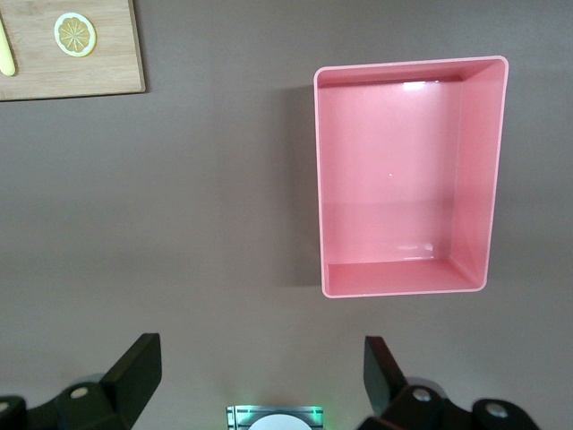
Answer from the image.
- Estimate depth: the bin at (474, 178). [m]
- 0.507 m
- What's the z-distance of the point at (47, 208) from the camera? [m]
- 0.594 m
- What's the additional depth of the point at (339, 363) compared with the point at (439, 111)? [m]
- 0.130 m
- How far off is the point at (395, 338) from whoever took this picture? [m]
- 0.646 m
